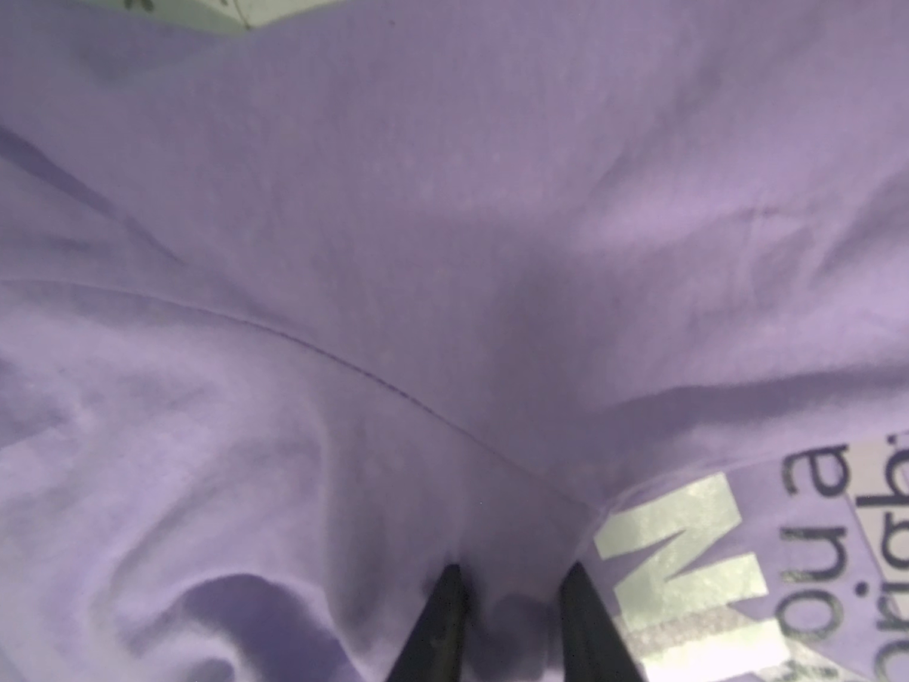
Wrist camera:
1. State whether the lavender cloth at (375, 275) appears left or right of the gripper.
left
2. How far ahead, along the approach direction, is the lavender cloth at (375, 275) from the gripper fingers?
around 25 mm
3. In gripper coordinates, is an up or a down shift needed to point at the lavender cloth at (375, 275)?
up
